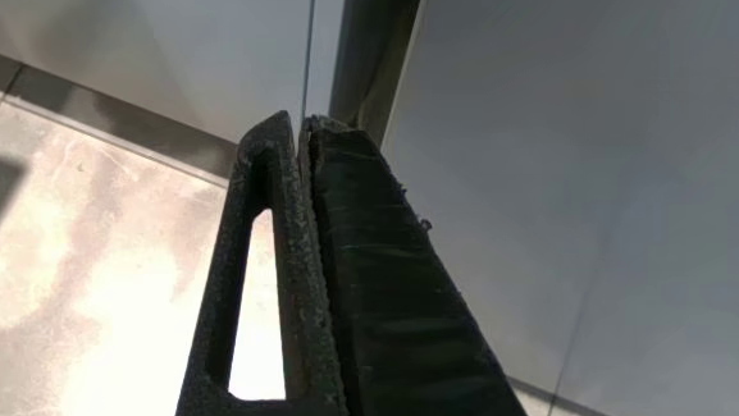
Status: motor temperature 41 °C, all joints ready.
Input: Find the real distance, not the image one, between the floor at pixel (55, 300) and the spot at pixel (177, 342).
Output: around 12.5 centimeters
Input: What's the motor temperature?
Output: 41 °C
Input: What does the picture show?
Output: A close view of dark gripper fingers in front of smooth grey panels, with a brightly lit pale surface at the lower left.
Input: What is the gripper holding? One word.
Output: Nothing
Input: What is the depth value of the spot at pixel (240, 54)?
Output: around 58.1 centimeters
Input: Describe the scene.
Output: Two dark, tapered gripper fingers reach up from the bottom of the view, one with a long slot and the other with a ridged dark surface. Behind them are smooth grey panels with thin seams and a narrow dark gap. At the lower left is a pale, brightly lit surface with a glossy glare.
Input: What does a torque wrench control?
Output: How tightly a fastener is turned
Input: Estimate depth: the spot at pixel (657, 133).
Output: around 34.9 centimeters
